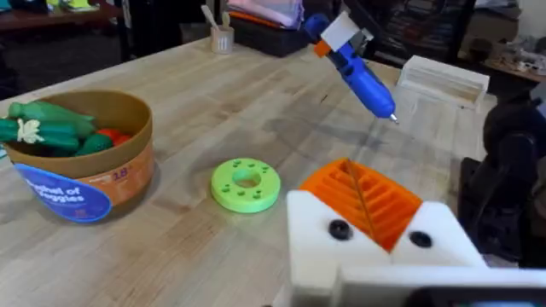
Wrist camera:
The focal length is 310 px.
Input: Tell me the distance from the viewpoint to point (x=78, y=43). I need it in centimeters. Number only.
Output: 300.7
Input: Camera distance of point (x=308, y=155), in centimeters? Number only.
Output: 49.2
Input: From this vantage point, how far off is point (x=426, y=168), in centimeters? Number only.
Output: 50.2
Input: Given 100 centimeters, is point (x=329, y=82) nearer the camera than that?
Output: Yes
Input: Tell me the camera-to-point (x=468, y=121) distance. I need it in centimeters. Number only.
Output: 66.3
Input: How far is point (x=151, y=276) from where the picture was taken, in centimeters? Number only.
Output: 29.8
